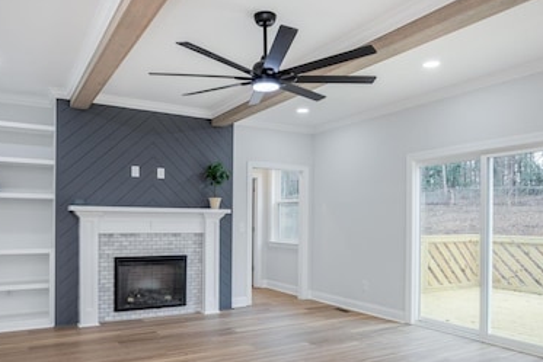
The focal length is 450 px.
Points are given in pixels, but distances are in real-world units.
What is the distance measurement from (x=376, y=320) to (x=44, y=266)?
4.06 m

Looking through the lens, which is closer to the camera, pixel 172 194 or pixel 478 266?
pixel 478 266

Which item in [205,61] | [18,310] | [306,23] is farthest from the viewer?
[18,310]

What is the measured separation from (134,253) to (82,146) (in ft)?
4.70

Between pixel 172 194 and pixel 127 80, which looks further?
pixel 172 194

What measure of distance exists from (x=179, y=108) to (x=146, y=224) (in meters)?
1.55

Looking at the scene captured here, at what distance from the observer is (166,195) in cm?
578

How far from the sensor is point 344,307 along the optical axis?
6.20 metres

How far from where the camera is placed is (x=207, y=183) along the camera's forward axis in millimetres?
6088

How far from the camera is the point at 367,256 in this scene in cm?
591

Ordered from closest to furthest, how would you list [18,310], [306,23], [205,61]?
[306,23], [205,61], [18,310]

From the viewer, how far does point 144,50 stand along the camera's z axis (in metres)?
3.92

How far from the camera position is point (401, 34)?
3.31 m

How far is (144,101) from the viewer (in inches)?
219

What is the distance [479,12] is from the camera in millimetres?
2926

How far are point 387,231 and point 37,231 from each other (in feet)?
14.0

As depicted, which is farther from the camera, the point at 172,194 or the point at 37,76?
the point at 172,194

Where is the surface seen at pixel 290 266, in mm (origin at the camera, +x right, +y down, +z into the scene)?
(311, 1462, 7512)

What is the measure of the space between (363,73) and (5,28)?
3149 millimetres

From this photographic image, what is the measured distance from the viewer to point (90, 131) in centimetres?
536

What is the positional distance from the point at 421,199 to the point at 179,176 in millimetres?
3043

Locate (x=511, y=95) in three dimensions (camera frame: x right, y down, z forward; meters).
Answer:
(2.31, -0.81, 4.47)

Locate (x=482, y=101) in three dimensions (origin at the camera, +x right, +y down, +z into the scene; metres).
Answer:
(2.15, -0.80, 4.73)
